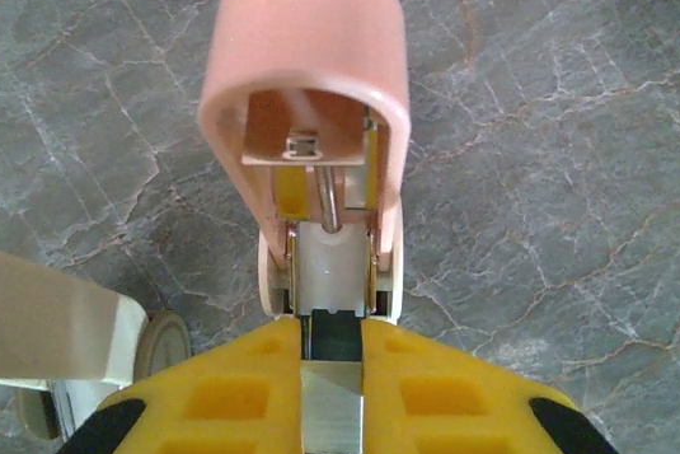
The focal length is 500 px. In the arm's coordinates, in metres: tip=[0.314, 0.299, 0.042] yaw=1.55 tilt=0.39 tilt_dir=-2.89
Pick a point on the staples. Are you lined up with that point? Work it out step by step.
Staples: pixel (332, 417)
Where the gripper would land: (337, 345)
Offset right in the image: about -0.001 m
Offset up in the image: about -0.014 m
Image right, in the arm's axes = (cos(yaw), sin(yaw)) = (cos(1.55), sin(1.55)) = (0.021, 1.000)
Image up, in the arm's axes = (-sin(yaw), cos(yaw)) = (-1.000, 0.021)
Move = offset right * image right + offset up * image up = -0.001 * (0.021, 1.000) + (-0.014) * (-1.000, 0.021) = (0.014, -0.001) m
New position = tip + move = (0.314, 0.299) + (0.014, -0.001) = (0.328, 0.298) m
Distance to move = sqrt(0.014^2 + (-0.001)^2) = 0.014 m
Lined up (within 0.02 m)? 0.014 < 0.02, so yes
